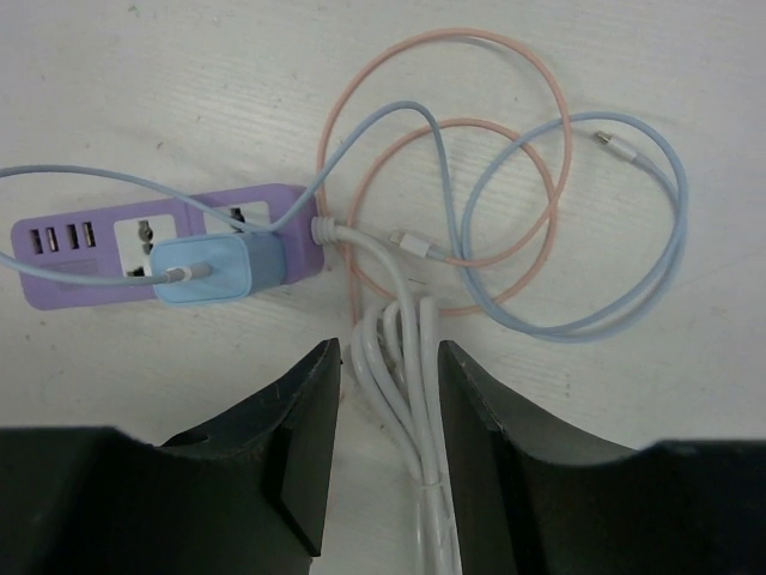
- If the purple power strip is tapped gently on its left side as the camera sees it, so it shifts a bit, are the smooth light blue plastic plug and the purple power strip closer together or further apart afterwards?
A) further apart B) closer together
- B)
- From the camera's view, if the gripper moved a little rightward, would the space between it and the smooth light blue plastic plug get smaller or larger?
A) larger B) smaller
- A)
